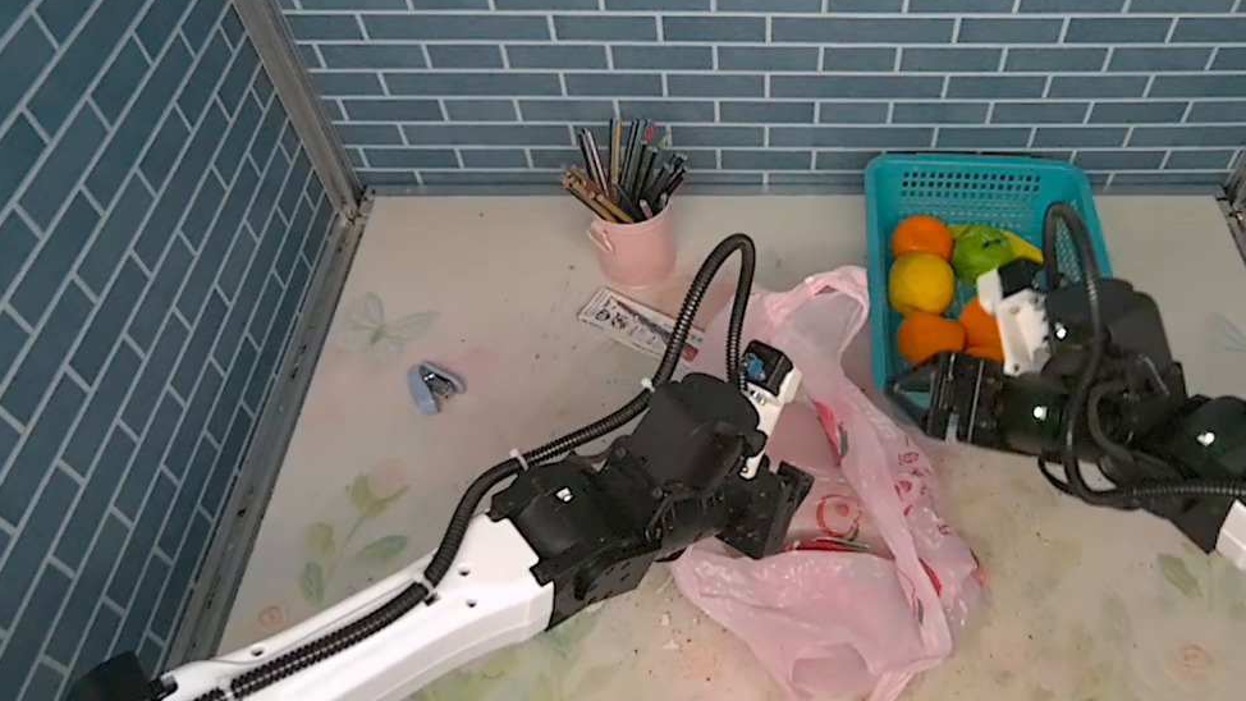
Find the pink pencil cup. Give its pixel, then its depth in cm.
(622, 247), 106.4 cm
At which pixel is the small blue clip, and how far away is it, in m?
(430, 385), 1.018 m
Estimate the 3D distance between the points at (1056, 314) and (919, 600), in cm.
32.8
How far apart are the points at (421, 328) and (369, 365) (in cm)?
7.8
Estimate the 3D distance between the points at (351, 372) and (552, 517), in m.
0.616
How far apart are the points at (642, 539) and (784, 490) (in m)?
0.136
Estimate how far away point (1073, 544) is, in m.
0.930
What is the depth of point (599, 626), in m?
0.878
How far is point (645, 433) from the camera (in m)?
0.582
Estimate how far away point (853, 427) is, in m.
0.868
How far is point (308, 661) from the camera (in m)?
0.441
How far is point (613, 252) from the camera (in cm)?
107.2
